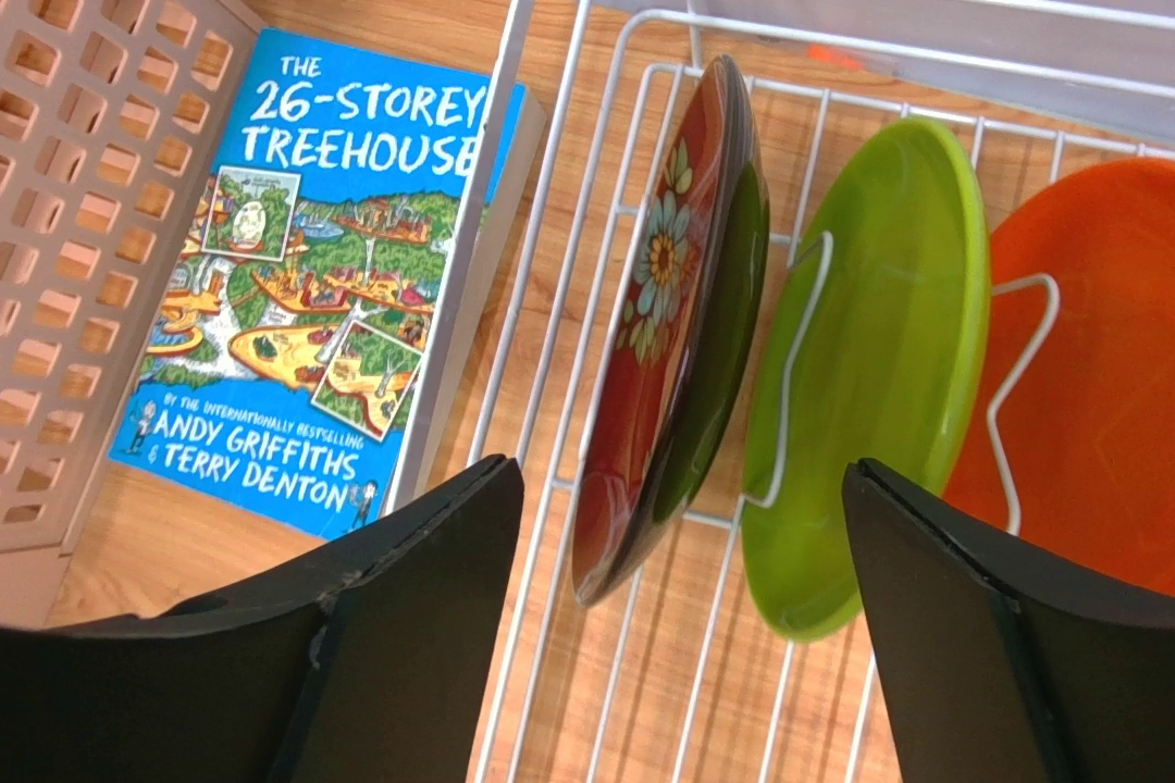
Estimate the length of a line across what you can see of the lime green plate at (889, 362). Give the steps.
Actual size ≈ 13.6 cm
Opposite edges: (820, 636), (930, 121)
Size in pixels = √((930 − 820)² + (636 − 121)²) = 527 px
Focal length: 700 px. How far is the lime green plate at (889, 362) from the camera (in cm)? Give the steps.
Distance from the camera = focal length × actual size / size in pixels = 700 × 13.6 / 527 = 18.1 cm
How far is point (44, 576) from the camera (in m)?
0.303
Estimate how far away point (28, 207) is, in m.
0.255
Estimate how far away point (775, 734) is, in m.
0.276
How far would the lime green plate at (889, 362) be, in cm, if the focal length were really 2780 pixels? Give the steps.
Distance from the camera = focal length × actual size / size in pixels = 2780 × 13.6 / 527 = 71.7 cm
